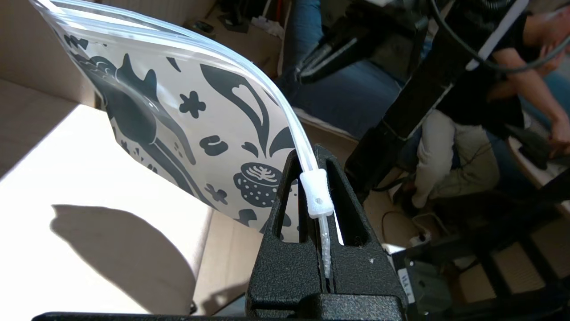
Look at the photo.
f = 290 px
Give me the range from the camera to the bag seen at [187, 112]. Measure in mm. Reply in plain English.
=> The bag seen at [187, 112] is at a depth of 168 millimeters.
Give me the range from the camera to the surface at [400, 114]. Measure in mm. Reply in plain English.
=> The surface at [400, 114] is at a depth of 533 millimeters.
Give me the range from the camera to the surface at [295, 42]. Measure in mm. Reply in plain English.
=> The surface at [295, 42] is at a depth of 1607 millimeters.
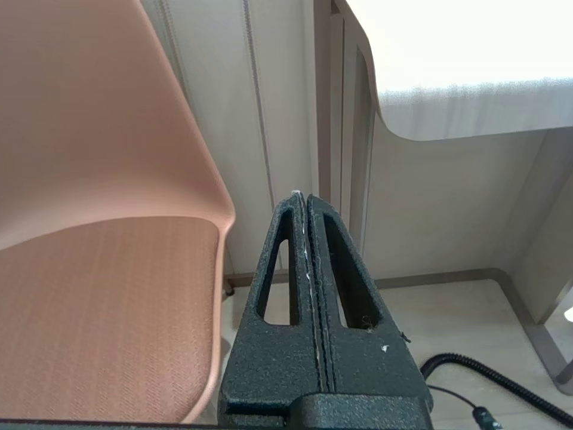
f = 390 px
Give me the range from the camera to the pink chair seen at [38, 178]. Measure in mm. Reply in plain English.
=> The pink chair seen at [38, 178] is at a depth of 571 millimeters.
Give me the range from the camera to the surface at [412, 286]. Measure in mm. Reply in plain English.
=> The surface at [412, 286] is at a depth of 1061 millimeters.
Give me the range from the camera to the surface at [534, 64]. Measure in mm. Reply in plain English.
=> The surface at [534, 64] is at a depth of 261 millimeters.
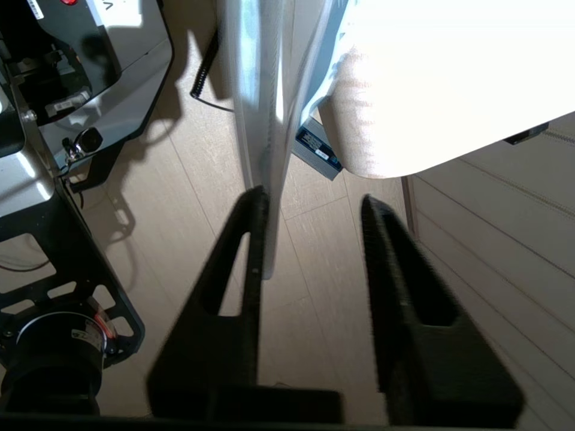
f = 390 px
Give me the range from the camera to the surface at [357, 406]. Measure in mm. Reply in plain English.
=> The surface at [357, 406] is at a depth of 1588 millimeters.
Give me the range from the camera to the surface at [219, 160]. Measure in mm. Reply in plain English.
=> The surface at [219, 160] is at a depth of 993 millimeters.
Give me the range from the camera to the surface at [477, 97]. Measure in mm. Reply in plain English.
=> The surface at [477, 97] is at a depth of 238 millimeters.
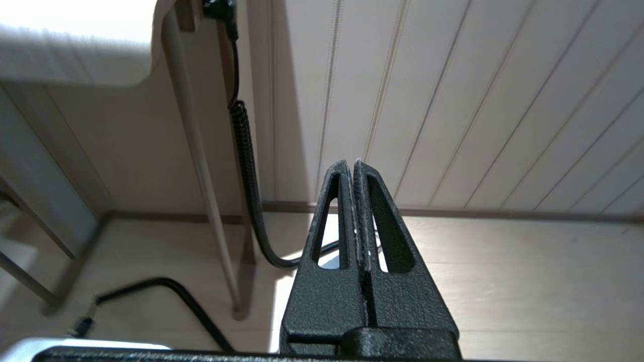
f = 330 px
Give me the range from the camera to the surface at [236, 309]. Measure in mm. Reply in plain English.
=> The surface at [236, 309] is at a depth of 849 millimeters.
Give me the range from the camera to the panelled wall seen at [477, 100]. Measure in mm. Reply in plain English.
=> The panelled wall seen at [477, 100] is at a depth of 761 millimeters.
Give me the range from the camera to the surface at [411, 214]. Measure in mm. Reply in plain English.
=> The surface at [411, 214] is at a depth of 1099 millimeters.
